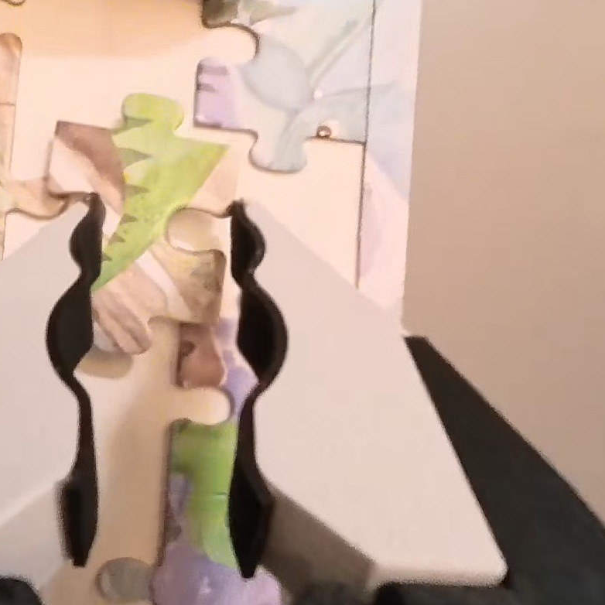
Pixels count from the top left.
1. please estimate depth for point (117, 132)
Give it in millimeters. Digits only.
153
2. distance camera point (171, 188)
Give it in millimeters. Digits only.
158
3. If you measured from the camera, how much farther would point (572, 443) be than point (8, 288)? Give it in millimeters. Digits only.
102
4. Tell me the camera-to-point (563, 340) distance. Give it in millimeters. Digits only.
194
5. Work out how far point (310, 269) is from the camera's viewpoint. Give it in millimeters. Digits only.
110
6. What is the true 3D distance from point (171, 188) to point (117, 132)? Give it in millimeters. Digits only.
20
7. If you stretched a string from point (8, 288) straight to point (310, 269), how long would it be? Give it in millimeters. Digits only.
51
